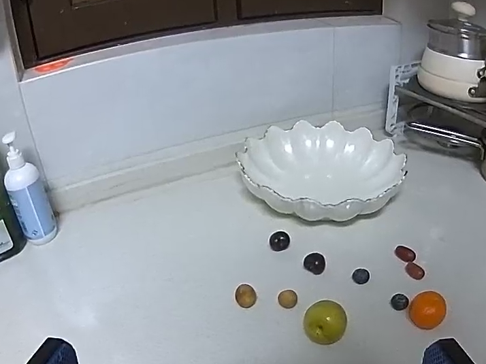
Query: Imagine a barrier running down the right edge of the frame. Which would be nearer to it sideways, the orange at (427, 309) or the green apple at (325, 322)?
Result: the orange
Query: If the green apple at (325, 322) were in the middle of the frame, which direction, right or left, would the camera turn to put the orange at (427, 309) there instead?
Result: right
